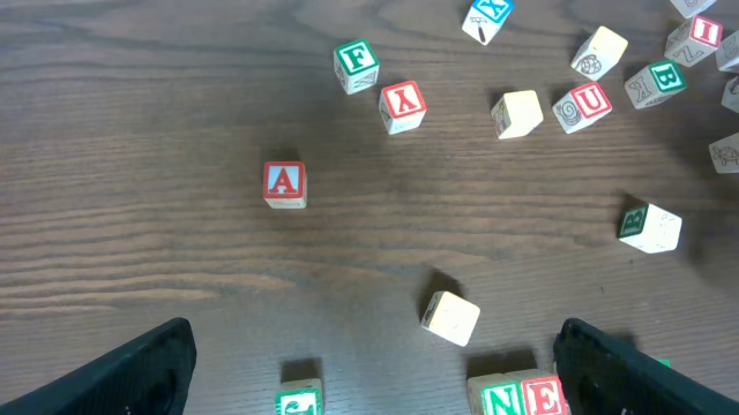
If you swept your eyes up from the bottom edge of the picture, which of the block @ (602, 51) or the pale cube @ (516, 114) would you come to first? the pale cube
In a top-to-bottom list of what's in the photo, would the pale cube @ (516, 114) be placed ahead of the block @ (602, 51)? no
